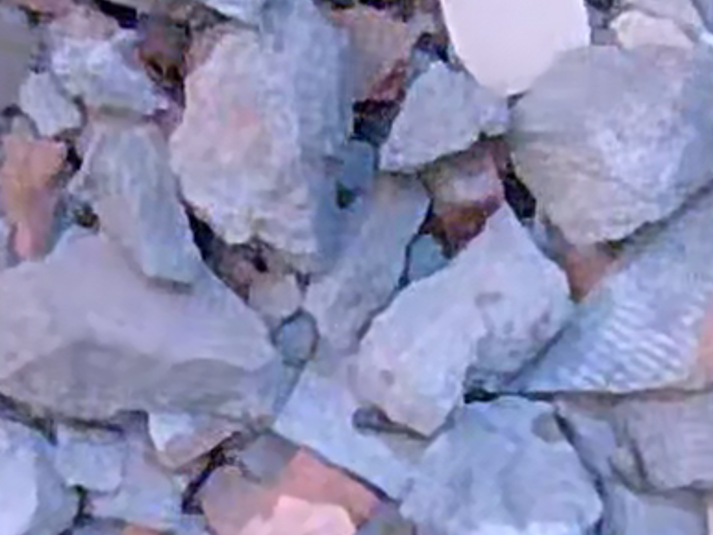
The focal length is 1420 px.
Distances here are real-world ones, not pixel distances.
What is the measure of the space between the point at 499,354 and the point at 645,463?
2.50 inches

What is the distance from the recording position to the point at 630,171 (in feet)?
1.391

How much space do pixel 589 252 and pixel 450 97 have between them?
0.069m

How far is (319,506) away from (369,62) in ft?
0.472

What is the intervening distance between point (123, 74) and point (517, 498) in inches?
7.02

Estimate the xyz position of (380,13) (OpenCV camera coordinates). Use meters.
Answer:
(0.008, -0.083, 0.470)

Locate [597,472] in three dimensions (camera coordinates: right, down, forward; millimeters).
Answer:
(80, 68, 467)

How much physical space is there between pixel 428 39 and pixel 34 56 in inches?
4.93

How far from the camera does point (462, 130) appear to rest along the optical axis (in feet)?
1.437

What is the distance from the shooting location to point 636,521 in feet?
1.530

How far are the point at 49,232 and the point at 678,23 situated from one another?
0.726 feet

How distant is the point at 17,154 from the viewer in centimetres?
44.5

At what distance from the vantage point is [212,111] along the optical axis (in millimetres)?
431

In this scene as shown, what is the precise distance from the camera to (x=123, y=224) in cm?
43.4

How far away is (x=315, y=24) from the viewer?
43.2 cm

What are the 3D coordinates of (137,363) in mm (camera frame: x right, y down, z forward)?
(-64, 29, 424)

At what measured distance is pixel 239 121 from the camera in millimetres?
426

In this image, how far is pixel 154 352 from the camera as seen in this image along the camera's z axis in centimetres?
42.5
